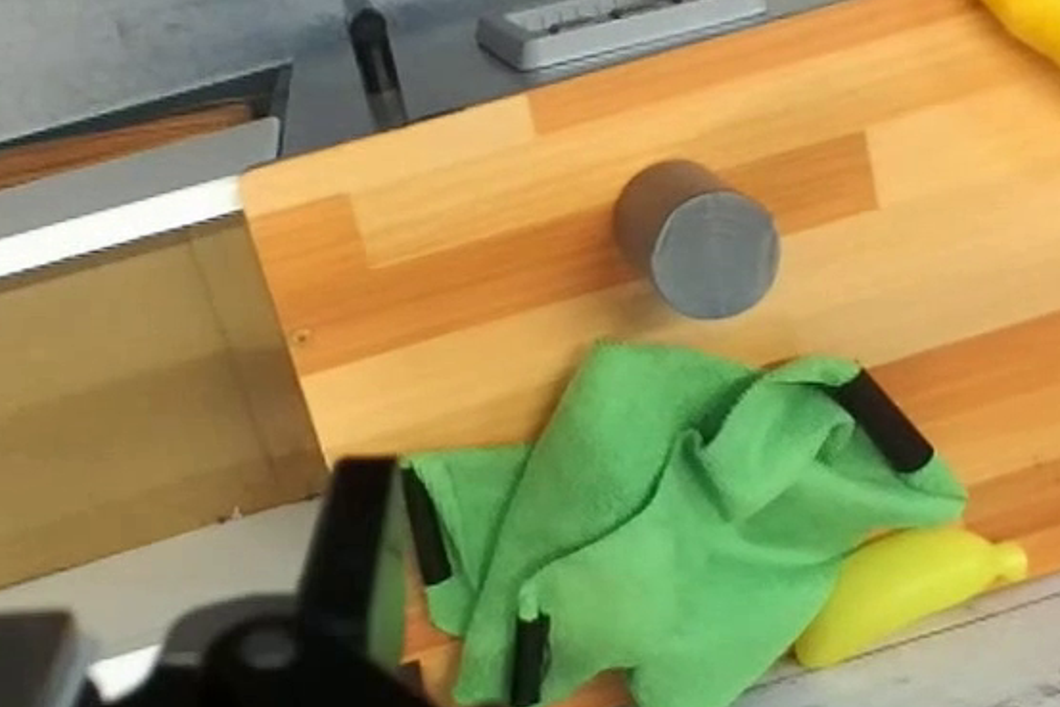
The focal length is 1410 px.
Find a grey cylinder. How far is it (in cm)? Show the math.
Position in the image: (712, 251)
Opposite edges: (657, 297), (731, 187)
Apparent span = √((731 - 657)² + (297 - 187)²) = 133 px
Real span ≈ 4.3 cm
Depth = focal length · real span / apparent span = 1410 · 4.3 / 133 = 45.6 cm
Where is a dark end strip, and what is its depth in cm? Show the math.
Position in the image: (882, 422)
Opposite edges: (849, 384), (921, 466)
Apparent span = √((921 - 849)² + (466 - 384)²) = 109 px
Real span ≈ 4.0 cm
Depth = focal length · real span / apparent span = 1410 · 4.0 / 109 = 51.7 cm
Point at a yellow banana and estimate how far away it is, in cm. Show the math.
Position in the image: (903, 591)
Opposite edges: (879, 538), (918, 623)
Apparent span = √((918 - 879)² + (623 - 538)²) = 94 px
Real span ≈ 3.6 cm
Depth = focal length · real span / apparent span = 1410 · 3.6 / 94 = 54.0 cm
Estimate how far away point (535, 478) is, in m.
0.529
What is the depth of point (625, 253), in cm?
50.5
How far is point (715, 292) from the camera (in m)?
0.465
